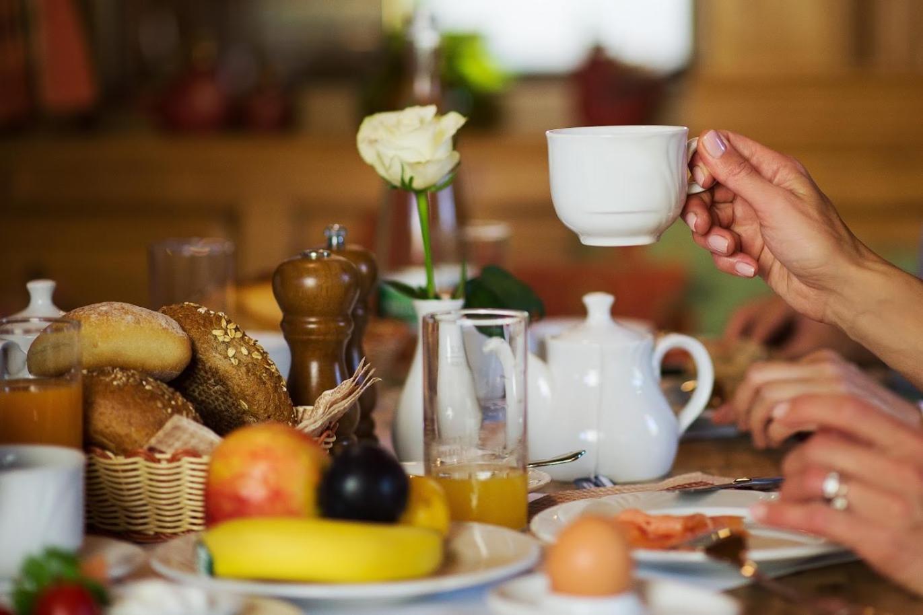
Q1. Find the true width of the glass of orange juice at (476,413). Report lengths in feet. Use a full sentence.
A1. Measured across, the glass of orange juice at (476,413) comes to 0.2 feet.

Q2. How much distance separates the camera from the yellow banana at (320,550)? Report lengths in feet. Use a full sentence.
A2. The picture puts the yellow banana at (320,550) at a depth of 3.6 feet.

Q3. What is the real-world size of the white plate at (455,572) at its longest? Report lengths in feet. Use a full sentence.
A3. In the real world, the longest dimension of the white plate at (455,572) is about 0.8 feet.

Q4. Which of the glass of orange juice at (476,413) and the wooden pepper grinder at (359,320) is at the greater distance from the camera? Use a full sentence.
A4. Measured from the camera, the farther of the glass of orange juice at (476,413) and the wooden pepper grinder at (359,320) is the wooden pepper grinder.

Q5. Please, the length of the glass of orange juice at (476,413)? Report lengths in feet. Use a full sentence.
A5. The length of the glass of orange juice at (476,413) is about 0.5 feet.

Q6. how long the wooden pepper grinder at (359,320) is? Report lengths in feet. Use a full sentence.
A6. The length of the wooden pepper grinder at (359,320) is about 0.6 feet.

